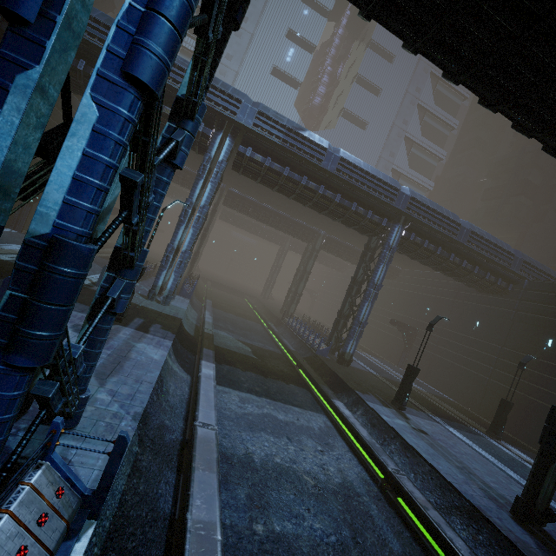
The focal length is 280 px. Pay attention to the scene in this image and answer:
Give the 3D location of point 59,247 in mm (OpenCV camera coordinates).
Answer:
(-2088, -295, 2656)

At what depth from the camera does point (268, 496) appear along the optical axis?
7.08 metres

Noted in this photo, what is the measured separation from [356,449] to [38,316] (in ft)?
38.4

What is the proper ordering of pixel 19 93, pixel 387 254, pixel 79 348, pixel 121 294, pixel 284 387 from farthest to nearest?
pixel 387 254 → pixel 284 387 → pixel 121 294 → pixel 79 348 → pixel 19 93

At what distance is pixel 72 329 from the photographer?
9289 mm

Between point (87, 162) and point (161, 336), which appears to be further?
point (161, 336)

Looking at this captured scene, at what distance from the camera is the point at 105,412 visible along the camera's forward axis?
610cm

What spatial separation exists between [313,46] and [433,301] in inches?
1662

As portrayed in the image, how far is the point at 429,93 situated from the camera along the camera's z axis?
48250 mm

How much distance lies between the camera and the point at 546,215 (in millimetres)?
38375

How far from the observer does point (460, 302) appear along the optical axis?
28172 mm

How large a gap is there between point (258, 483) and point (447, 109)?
63804mm

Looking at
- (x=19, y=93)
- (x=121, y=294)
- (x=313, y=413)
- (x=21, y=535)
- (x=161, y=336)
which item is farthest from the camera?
(x=313, y=413)

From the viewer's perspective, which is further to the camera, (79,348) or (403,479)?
(403,479)

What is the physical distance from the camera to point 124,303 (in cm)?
530

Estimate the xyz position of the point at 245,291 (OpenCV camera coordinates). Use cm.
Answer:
(-593, 245, 5056)

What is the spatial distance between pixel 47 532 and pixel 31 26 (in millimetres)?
5243

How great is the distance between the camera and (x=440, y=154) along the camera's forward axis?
163ft

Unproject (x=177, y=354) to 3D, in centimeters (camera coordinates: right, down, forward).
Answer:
(-447, 338, 1238)

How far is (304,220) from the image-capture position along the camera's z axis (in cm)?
3353

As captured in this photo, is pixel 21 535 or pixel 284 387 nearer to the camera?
pixel 21 535

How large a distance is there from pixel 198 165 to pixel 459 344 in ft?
103

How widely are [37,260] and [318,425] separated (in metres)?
12.2
